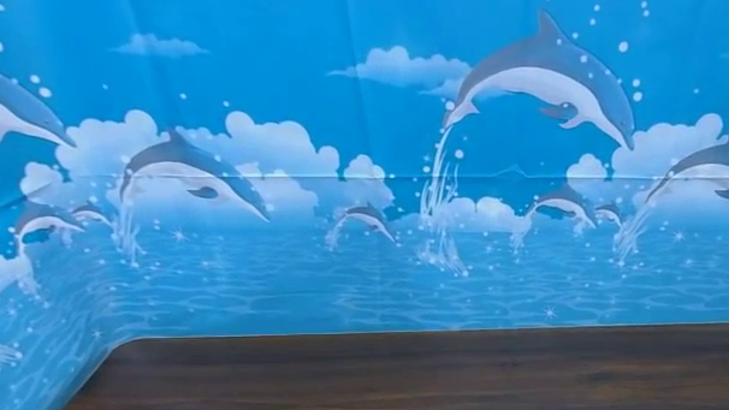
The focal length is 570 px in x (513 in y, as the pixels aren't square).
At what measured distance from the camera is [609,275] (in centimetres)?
65.8

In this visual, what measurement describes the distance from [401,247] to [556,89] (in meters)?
0.267

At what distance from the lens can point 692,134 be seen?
22.08 inches

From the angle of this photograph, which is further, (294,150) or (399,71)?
(294,150)

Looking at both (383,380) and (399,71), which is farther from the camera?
(383,380)

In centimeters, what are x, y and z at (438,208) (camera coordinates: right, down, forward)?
(8.4, 0.4, 65.3)

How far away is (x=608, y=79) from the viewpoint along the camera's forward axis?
1.819 feet

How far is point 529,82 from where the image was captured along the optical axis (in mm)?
574

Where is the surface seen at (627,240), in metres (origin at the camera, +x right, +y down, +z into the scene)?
(0.311, 0.043, 0.633)

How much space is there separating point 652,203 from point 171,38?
1.735 ft

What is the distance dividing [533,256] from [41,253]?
1.783ft

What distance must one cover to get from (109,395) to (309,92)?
1.537 ft

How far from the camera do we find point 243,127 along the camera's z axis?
0.647m

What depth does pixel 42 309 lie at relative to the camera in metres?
0.686

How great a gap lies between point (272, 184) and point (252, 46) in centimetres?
15.8

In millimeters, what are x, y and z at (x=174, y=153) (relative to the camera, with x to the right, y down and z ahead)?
(-198, -58, 681)

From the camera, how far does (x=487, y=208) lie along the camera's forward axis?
2.116ft

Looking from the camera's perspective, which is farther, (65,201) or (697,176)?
(65,201)

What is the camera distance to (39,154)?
680mm

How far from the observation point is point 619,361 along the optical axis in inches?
24.78

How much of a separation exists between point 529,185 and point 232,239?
358 mm
